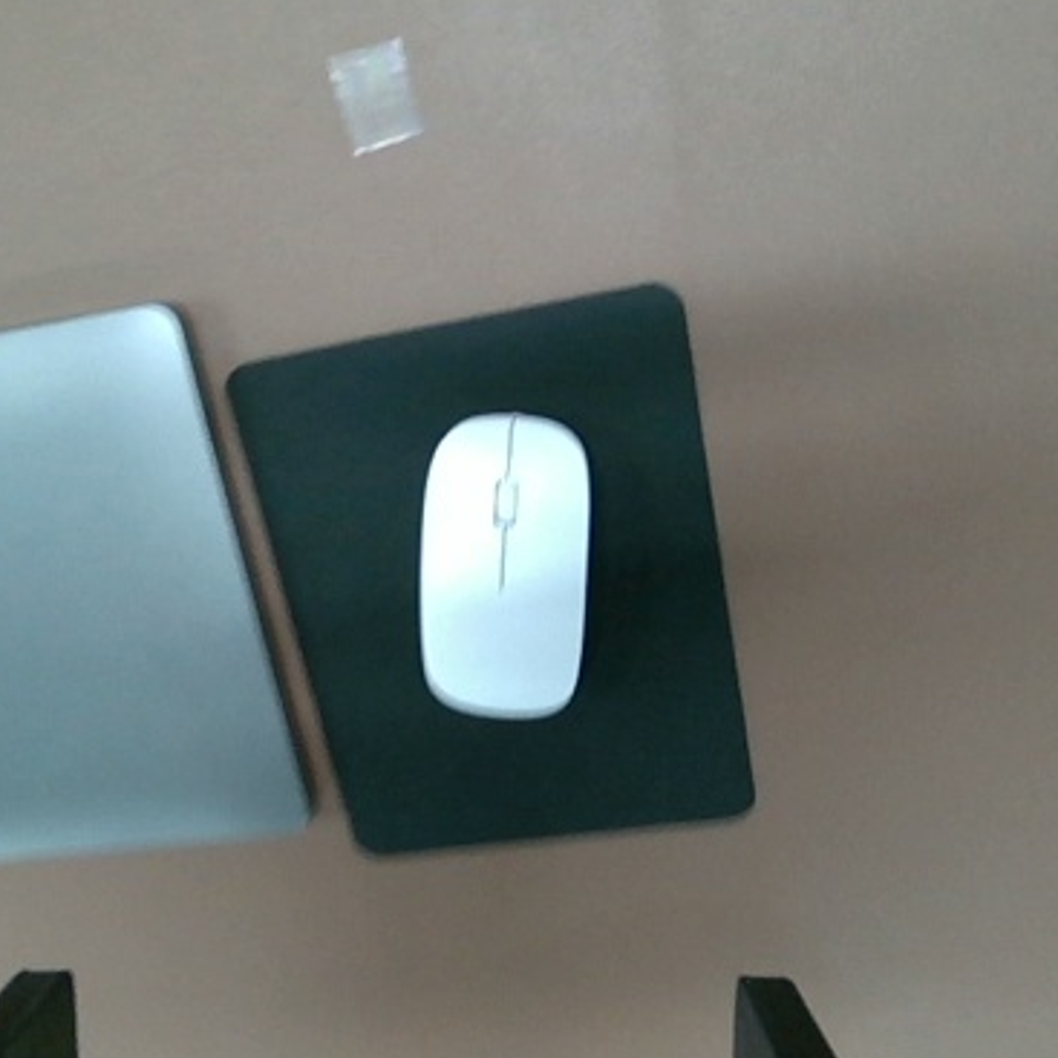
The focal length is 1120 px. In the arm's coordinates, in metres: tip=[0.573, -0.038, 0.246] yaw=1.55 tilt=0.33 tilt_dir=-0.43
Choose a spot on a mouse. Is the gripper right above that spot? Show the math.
Mouse: pixel (505, 531)
Where the gripper would land: (540, 497)
Error right in the image ≈ -0.011 m
Error up in the image ≈ -0.011 m
Image right, in the arm's axes = (cos(yaw), sin(yaw)) = (cos(1.55), sin(1.55)) = (0.021, 1.000)
Image up, in the arm's axes = (-sin(yaw), cos(yaw)) = (-1.000, 0.021)
Move = error right * image right + error up * image up = -0.011 * (0.021, 1.000) + (-0.011) * (-1.000, 0.021) = (0.011, -0.011) m
Target = tip + move = (0.573, -0.038) + (0.011, -0.011) = (0.584, -0.049) m
Length of the move = sqrt(0.011^2 + (-0.011)^2) = 0.016 m
Lined up (within 0.02 m)? 0.016 < 0.02, so yes
